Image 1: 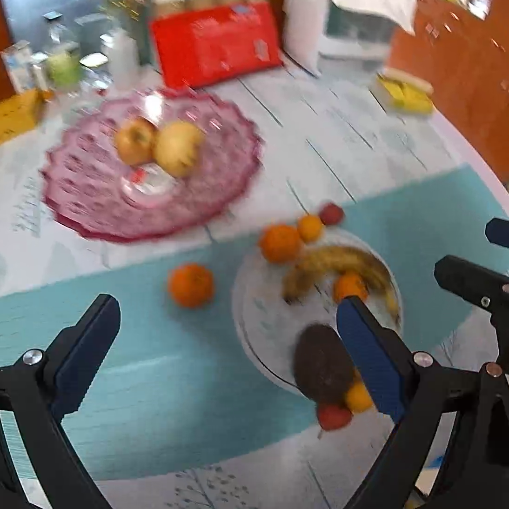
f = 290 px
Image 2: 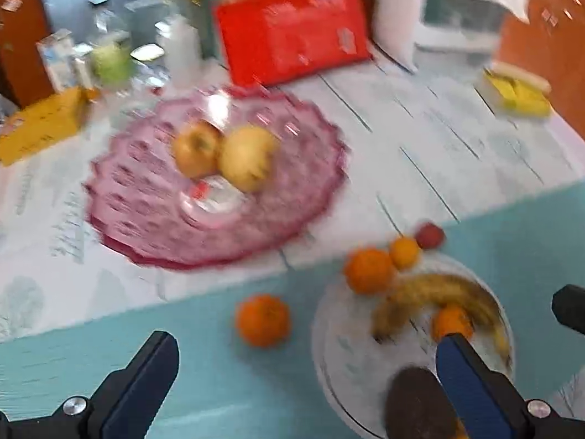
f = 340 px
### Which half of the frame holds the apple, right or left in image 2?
left

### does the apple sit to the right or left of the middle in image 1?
left

